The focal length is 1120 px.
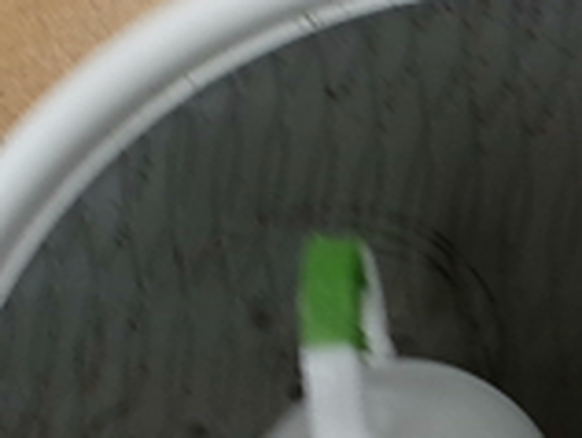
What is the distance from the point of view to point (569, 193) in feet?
0.728

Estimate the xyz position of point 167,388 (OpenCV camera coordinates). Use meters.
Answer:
(-0.026, 0.036, 0.244)

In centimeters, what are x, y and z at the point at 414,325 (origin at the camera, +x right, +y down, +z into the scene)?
(2.6, 2.2, 23.2)

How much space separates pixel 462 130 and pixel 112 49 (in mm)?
72

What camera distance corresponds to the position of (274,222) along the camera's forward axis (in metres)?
0.235

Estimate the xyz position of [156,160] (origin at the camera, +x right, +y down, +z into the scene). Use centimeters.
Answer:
(-2.8, -1.2, 23.7)

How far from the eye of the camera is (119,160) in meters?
0.239

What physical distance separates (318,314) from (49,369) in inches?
4.15

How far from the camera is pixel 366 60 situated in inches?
8.91

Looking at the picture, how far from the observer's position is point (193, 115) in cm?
23.4

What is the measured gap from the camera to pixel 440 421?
188mm

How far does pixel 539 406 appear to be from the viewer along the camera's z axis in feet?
0.751

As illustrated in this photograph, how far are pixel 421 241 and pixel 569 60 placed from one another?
0.152 ft

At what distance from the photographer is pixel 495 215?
0.740 feet

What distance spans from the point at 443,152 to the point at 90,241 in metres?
0.078

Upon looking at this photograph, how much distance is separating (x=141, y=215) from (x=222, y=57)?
1.50 inches

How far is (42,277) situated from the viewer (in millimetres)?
246

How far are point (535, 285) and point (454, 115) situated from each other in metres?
0.038
